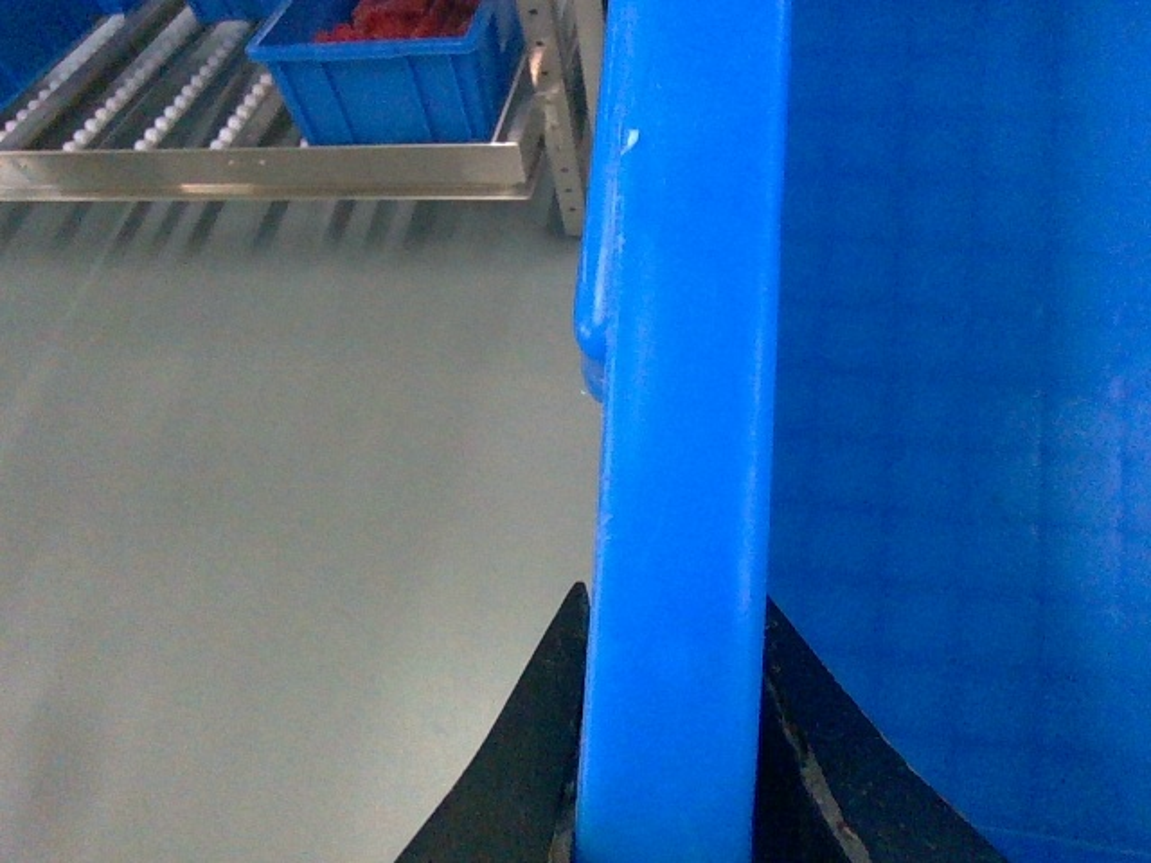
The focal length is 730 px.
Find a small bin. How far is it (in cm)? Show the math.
Position in the image: (387, 81)
Edge pixels: (270, 72), (513, 72)
Apparent size = 513 - 270 = 243 px
True size ≈ 36.6 cm
Depth = focal length · true size / apparent size = 730 · 36.6 / 243 = 110.0 cm
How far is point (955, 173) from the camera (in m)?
0.230
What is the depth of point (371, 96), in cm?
108.8
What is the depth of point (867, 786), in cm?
6.3
